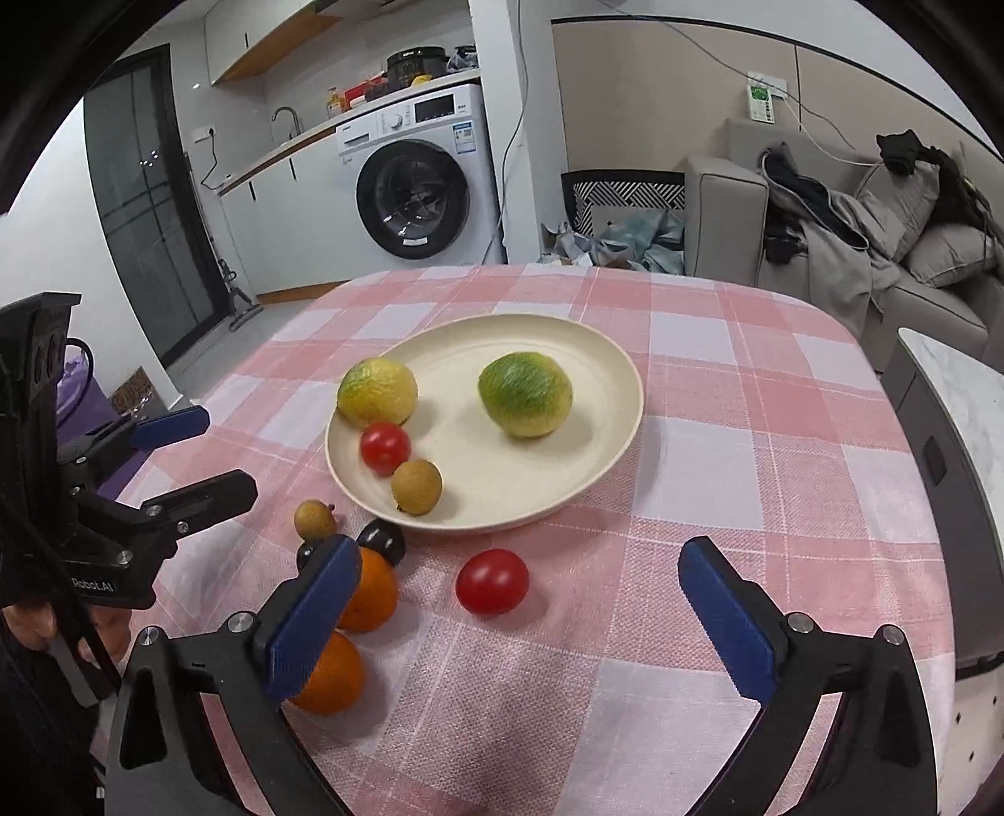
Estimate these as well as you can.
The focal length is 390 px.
The brown fruit at [416, 483] has a depth from the camera of 0.183 metres.
Between the plate and the tomato at [493, 582], the one more in the foreground is the tomato.
The width across the tomato at [493, 582] works out to 0.030 metres.
The vector from the tomato at [493, 582] to the brown fruit at [416, 483] has a length of 0.066 metres.
